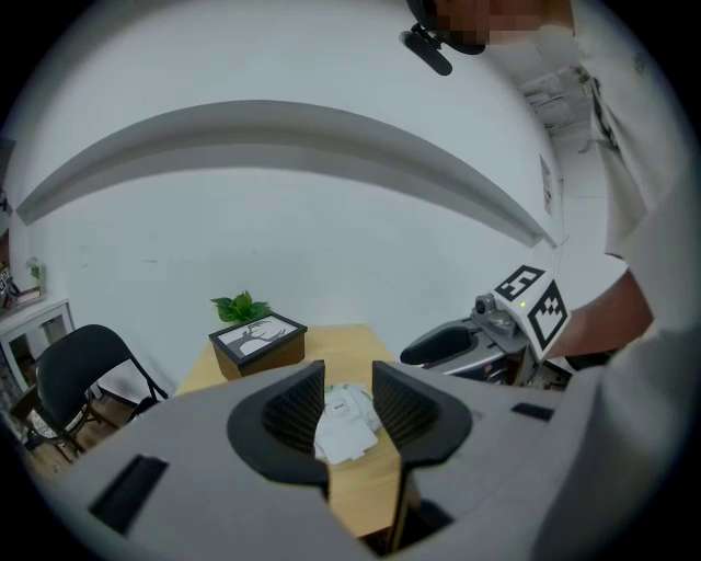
Question: Is the pack located at 344,420 at a shallower depth than the point at 288,325? Answer yes or no.
Answer: yes

Question: The green plant located at 241,308 is less than 80 centimeters from camera, true? Answer yes or no.
Answer: yes

Question: which one closer to camera, the point at 492,333 or the point at 374,318?
Answer: Measured from the camera, the closer of the point at 492,333 and the point at 374,318 is the point at 492,333.

Question: Where along the depth axis is the point at 365,319, counting from the camera, in cm? Round it.
Answer: The point at 365,319 is at a depth of 72 centimeters.

Question: Estimate how far from the lens the point at 315,366 is. Measure in cm. Round it.
Answer: The camera is separated from the point at 315,366 by 10 centimeters.

Question: The point at 449,319 is how far from the camera, in cm? Round it.
Answer: The distance from the camera to the point at 449,319 is 89 centimeters.

Question: Estimate depth: the point at 482,164. Measure in cm. Round it.
Answer: The z-distance from the camera to the point at 482,164 is 55 centimeters.

Question: In the actual world, the green plant located at 241,308 is how far from the point at 449,319, in cm? Round it.
Answer: The Euclidean distance from the green plant located at 241,308 to the point at 449,319 measures 105 centimeters.

